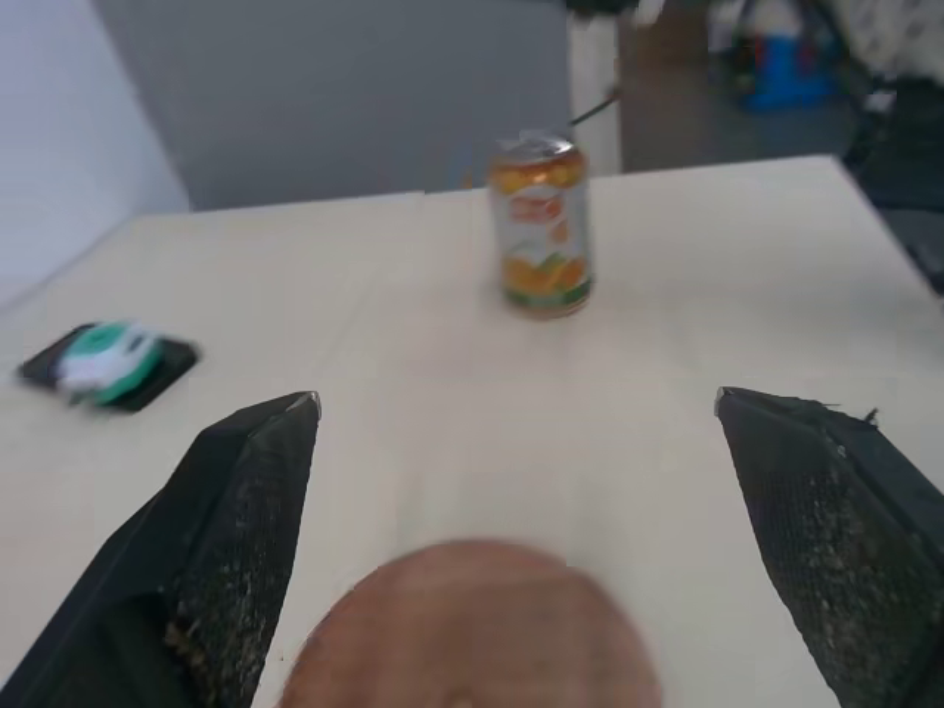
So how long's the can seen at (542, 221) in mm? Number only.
118

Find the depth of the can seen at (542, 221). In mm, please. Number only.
368

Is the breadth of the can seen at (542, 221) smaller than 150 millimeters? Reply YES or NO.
YES

